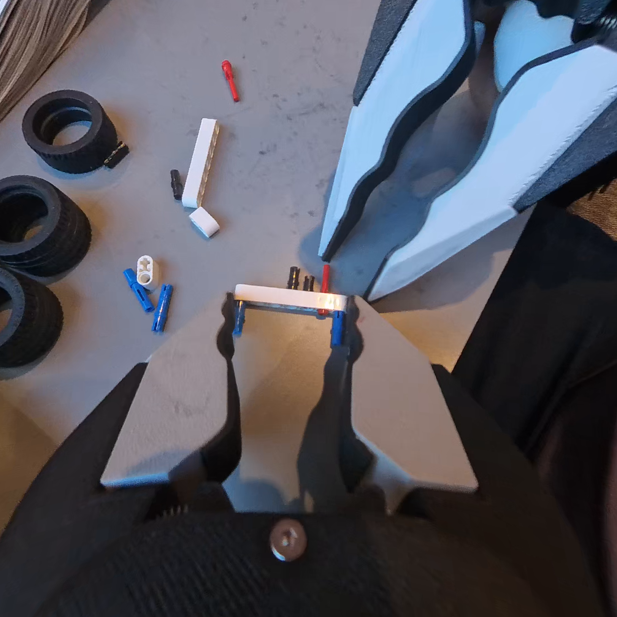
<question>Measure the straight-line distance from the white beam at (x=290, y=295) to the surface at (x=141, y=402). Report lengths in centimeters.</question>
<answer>approx 8.5 centimeters</answer>
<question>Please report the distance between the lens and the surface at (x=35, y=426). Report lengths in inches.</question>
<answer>About 5.1 inches.</answer>
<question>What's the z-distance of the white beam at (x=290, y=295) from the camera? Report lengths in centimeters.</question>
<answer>That's 14.7 centimeters.</answer>
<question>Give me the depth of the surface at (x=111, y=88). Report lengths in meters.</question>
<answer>Roughly 0.185 meters from the viewpoint.</answer>
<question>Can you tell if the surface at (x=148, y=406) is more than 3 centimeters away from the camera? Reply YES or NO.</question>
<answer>YES</answer>
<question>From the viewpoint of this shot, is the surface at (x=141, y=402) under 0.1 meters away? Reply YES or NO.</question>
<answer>YES</answer>
